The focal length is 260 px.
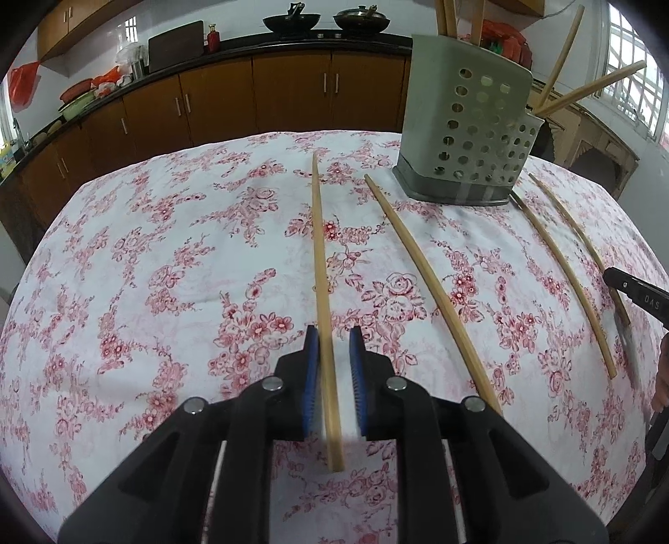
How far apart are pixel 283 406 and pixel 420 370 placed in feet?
0.263

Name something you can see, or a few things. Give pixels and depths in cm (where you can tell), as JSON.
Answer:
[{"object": "kitchen counter", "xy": [292, 45]}, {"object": "desk", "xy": [167, 250], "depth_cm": 16.9}, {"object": "utensil holder", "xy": [468, 138], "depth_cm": 16.6}]

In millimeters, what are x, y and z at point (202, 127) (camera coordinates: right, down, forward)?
(-702, -777, 1084)

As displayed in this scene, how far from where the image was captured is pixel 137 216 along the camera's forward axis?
7.73 inches

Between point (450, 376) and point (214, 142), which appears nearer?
point (450, 376)

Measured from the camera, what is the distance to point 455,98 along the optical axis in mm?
140

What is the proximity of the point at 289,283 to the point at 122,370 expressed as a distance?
12.4cm

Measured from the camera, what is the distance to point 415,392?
0.074m

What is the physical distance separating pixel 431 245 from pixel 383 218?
1.72 inches

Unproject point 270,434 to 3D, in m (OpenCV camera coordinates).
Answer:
(-0.018, 0.046, 0.062)

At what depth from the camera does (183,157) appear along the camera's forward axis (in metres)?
0.271

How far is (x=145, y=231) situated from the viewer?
0.184m

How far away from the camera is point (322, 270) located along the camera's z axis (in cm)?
16.1

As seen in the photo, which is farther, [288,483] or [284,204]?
[284,204]

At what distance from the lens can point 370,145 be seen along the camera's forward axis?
284mm

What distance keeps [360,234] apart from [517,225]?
0.545 feet

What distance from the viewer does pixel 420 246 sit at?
7.03 inches

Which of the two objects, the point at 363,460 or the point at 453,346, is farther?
the point at 453,346
